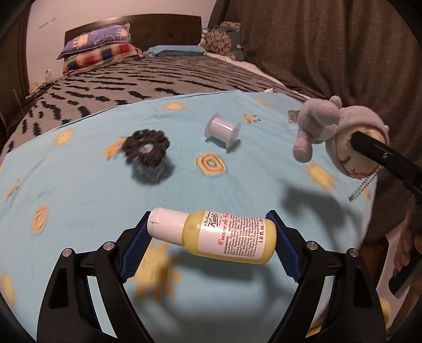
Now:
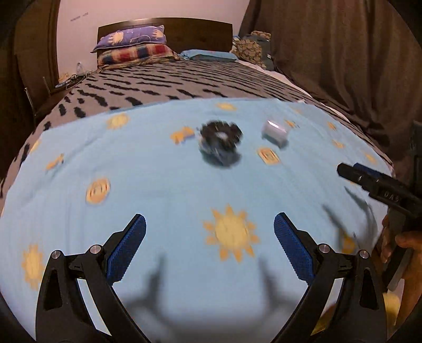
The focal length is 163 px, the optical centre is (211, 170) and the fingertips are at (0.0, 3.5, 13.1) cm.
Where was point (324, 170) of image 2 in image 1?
[283, 176]
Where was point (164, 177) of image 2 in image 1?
[90, 202]
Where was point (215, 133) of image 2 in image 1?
[139, 146]
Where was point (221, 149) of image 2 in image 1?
[143, 165]
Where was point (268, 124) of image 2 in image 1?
[211, 123]
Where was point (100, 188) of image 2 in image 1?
[41, 215]
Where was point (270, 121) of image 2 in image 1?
[214, 119]
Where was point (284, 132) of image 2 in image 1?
[230, 130]
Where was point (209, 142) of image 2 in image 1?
[129, 158]
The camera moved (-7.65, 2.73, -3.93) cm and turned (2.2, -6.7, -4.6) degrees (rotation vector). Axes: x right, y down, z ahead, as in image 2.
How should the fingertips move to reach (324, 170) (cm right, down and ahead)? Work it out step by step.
Same point in image 1: (283, 176)
Lens distortion: large, but it has little effect on this depth
Corrected for the turn = (283, 176) rotated by (-2.2, 6.7, 4.6) degrees = (306, 190)
Shift in y = 190 - 170 = 20 px
Pixels from centre = 190 - 170 = 20 px
Depth = (focal length · move down - pixels from centre · move ahead) / shift = (163 · 2.73 - 20 · (-3.93)) / 20 = (444.99 - (-78.6)) / 20 = 523.59 / 20 = 26.2 cm
Right of the camera ≈ 22.1 cm
Down from the camera ≈ 0.0 cm
From the fingertips = (right, down, depth) - fingertips = (22.1, 0.0, 26.2) - (0.0, 3.5, 13.1) = (22.1, -3.5, 13.1) cm
Between the fingers? no
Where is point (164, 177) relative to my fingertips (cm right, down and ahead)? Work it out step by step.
Same point in image 1: (90, 202)
Lens distortion: too large to triangulate
Depth ≈ 22.5 cm
Right of the camera ≈ -6.7 cm
Down from the camera ≈ 1.1 cm
From the fingertips = (right, down, depth) - fingertips = (-6.7, 1.1, 22.5) - (0.0, 3.5, 13.1) = (-6.7, -2.4, 9.4) cm
Between the fingers? no
